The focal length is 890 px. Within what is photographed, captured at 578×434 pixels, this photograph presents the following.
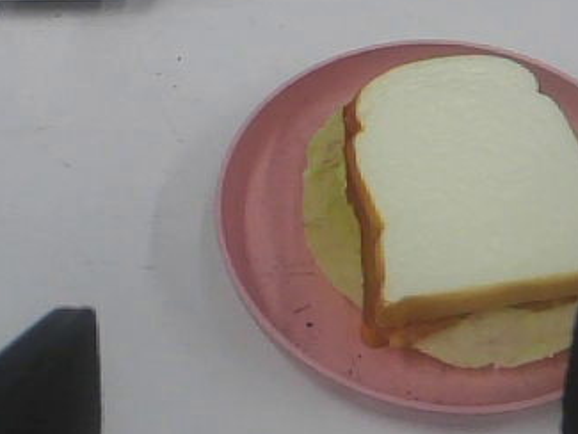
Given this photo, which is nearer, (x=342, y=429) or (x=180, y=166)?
(x=342, y=429)

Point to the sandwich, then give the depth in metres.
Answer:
(484, 192), 0.373 metres

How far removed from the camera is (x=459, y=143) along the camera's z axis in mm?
389

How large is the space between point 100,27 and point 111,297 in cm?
19.4

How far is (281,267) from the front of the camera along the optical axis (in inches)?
16.12

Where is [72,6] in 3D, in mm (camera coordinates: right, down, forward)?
(-134, -130, 547)

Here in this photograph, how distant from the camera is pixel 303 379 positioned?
384 millimetres

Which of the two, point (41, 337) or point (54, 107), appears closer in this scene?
point (41, 337)

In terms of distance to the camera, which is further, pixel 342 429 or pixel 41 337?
pixel 342 429

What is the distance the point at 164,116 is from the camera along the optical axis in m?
0.484

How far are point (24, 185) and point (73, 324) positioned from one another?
366mm

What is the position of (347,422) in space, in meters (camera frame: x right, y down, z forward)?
(0.024, 0.083, 0.371)

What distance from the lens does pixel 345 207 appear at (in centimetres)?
40.5

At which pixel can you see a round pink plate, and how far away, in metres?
[271, 235], 0.419 metres

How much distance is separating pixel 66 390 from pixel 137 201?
34.6cm

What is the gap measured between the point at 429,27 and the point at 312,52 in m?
0.073

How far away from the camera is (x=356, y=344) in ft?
1.262

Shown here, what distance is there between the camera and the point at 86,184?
458 mm

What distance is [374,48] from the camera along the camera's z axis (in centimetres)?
46.4
